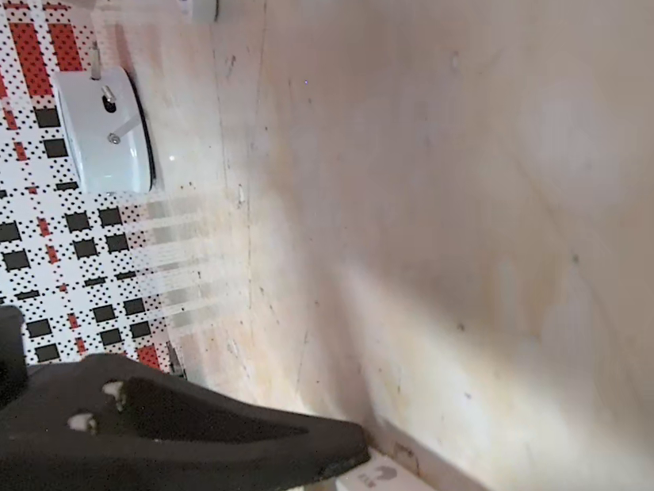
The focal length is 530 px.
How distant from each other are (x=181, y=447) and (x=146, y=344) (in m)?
0.701

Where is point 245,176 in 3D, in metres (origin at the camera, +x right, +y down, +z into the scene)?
(-0.026, -0.022, 0.210)

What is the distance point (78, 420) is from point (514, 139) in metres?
0.114

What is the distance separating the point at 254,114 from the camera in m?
0.183

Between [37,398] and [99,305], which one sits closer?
[37,398]

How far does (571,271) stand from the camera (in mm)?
64

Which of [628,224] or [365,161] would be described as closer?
[628,224]

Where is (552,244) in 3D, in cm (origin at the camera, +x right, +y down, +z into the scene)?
(3.0, 0.0, 6.7)

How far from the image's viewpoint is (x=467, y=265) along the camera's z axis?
0.283 ft

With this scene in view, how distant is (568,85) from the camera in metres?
0.060

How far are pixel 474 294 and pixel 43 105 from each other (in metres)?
0.718

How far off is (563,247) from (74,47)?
739 millimetres

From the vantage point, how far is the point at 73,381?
14.6cm

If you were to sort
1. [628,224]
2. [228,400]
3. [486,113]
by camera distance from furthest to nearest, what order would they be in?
[228,400], [486,113], [628,224]

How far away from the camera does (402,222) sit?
10.5 centimetres

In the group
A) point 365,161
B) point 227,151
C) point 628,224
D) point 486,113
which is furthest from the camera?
point 227,151

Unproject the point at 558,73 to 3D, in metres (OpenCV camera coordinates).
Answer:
(0.028, -0.019, 0.061)

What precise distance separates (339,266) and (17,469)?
7.5cm

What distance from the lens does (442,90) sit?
0.085 metres

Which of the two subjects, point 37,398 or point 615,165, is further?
point 37,398

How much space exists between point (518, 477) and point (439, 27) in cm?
6.9

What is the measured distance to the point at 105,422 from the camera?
0.147m

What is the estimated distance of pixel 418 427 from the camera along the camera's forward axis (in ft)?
0.378
